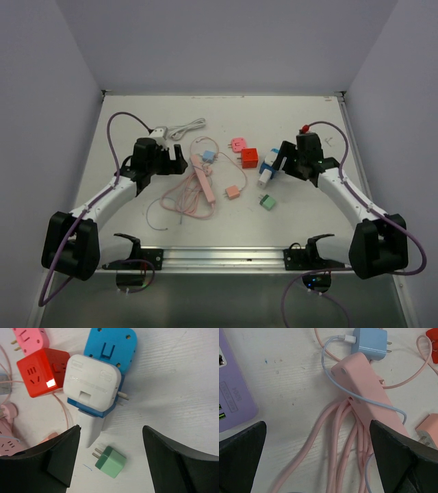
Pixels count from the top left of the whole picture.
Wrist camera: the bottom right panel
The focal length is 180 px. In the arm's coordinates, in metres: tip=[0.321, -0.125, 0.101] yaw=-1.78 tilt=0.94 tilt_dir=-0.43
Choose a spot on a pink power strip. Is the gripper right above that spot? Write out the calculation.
Pink power strip: pixel (366, 392)
Spot straight below the gripper: (301, 416)
Offset right in the picture ≈ 0.058 m
Offset up in the picture ≈ 0.029 m
Picture right, in the arm's axes = (cos(yaw), sin(yaw)) = (cos(-1.78), sin(-1.78)) = (-0.208, -0.978)
Picture up, in the arm's axes = (-sin(yaw), cos(yaw)) = (0.978, -0.208)
Move = offset right * picture right + offset up * picture up = 0.058 * (-0.208, -0.978) + 0.029 * (0.978, -0.208) = (0.016, -0.063) m
Target = tip + move = (0.321, -0.125) + (0.016, -0.063) = (0.337, -0.188) m
Distance to move = sqrt(0.016^2 + (-0.063)^2) = 0.065 m
Lined up (within 0.02 m)? 0.065 >= 0.02, so no
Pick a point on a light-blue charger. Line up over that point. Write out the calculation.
Light-blue charger: pixel (370, 341)
Spot straight below the gripper: (301, 416)
Offset right in the picture ≈ 0.087 m
Offset up in the picture ≈ 0.100 m
Picture right, in the arm's axes = (cos(yaw), sin(yaw)) = (cos(-1.78), sin(-1.78)) = (-0.208, -0.978)
Picture up, in the arm's axes = (-sin(yaw), cos(yaw)) = (0.978, -0.208)
Move = offset right * picture right + offset up * picture up = 0.087 * (-0.208, -0.978) + 0.100 * (0.978, -0.208) = (0.080, -0.106) m
Target = tip + move = (0.321, -0.125) + (0.080, -0.106) = (0.401, -0.231) m
Distance to move = sqrt(0.080^2 + (-0.106)^2) = 0.133 m
Lined up before moving (within 0.02 m)? 0.133 >= 0.02, so no
